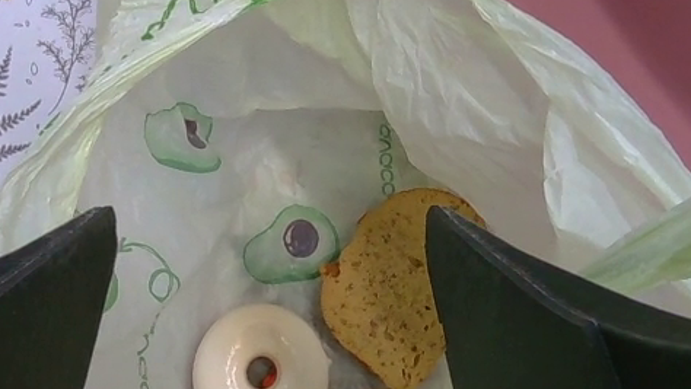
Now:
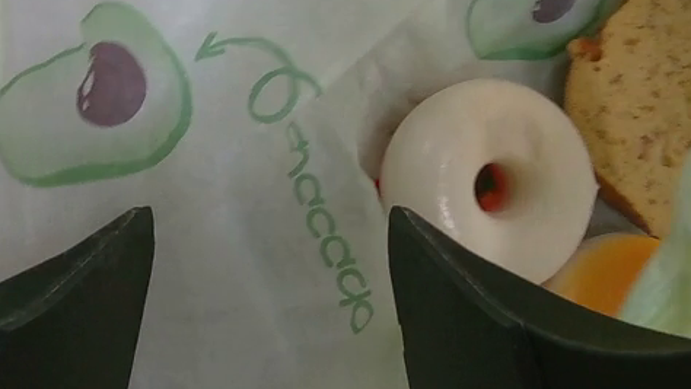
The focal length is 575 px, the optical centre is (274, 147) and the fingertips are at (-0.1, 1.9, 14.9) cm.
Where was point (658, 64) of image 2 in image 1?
[374, 276]
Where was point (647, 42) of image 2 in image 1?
[366, 263]
